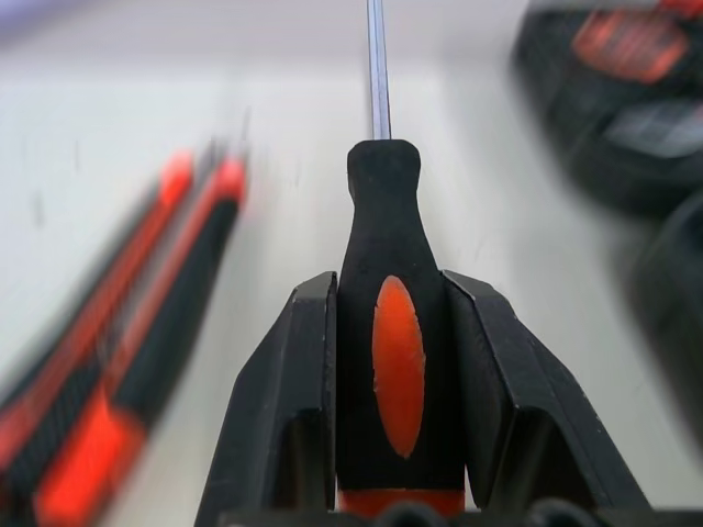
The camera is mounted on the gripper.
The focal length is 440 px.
### Which is farther out, the screwdriver seen at (385, 318) or point (516, 46)?
Point (516, 46).

### Which is farther out, point (522, 59) or point (408, 204)?
Point (522, 59).

### Which is farther out, point (465, 481) or point (252, 123)?
Point (252, 123).

